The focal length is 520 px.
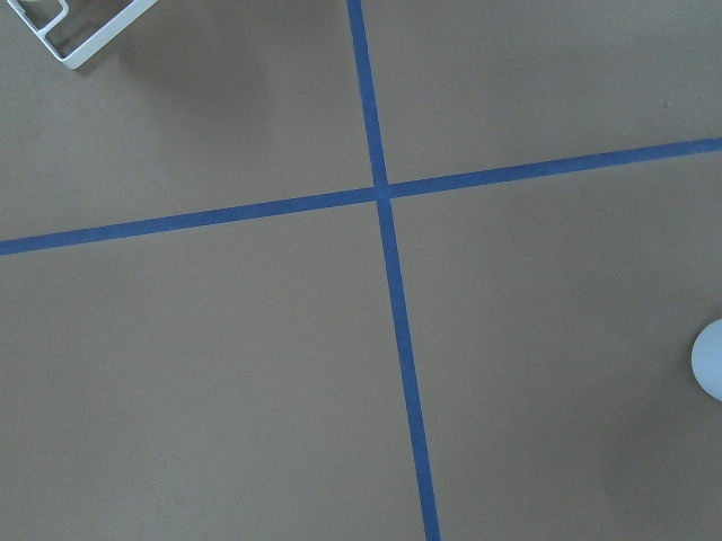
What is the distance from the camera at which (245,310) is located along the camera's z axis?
1.207 feet

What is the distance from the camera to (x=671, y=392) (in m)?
0.36

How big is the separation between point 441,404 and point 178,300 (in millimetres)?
197

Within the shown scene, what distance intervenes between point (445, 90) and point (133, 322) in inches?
10.75

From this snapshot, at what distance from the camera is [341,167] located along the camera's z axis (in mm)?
369

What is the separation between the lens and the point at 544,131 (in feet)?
1.21

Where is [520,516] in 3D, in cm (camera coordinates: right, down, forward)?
(11.0, 16.8, 36.1)

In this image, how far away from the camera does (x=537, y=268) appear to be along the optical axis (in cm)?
36.5

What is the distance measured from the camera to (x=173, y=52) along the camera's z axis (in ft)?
1.23

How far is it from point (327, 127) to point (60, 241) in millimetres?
206

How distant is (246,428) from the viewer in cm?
36.6

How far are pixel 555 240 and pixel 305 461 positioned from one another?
232 mm

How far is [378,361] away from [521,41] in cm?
24.7

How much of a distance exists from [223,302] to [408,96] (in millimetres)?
195

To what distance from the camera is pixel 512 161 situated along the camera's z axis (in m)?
0.37

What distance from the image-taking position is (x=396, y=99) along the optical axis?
369 millimetres

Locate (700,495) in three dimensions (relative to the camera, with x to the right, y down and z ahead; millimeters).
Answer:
(233, 153, 360)

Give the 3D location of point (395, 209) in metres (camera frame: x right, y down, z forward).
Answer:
(0.024, -0.045, 0.368)
